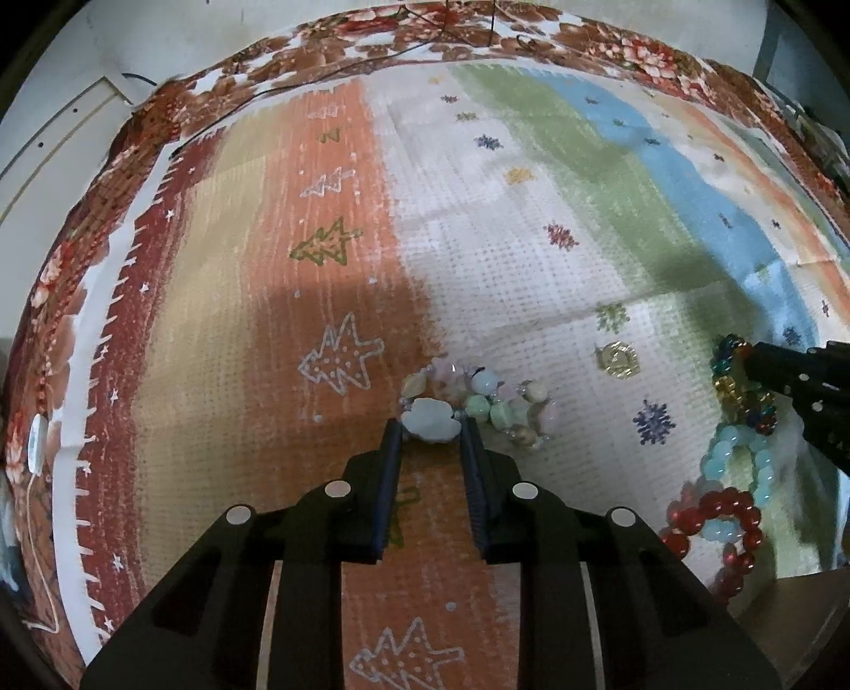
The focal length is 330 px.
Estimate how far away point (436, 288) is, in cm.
15.6
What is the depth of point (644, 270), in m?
0.160
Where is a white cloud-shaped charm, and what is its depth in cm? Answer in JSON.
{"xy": [429, 420], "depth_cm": 12.1}
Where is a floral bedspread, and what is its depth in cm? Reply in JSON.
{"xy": [511, 188], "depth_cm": 19.1}
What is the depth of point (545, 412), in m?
0.127
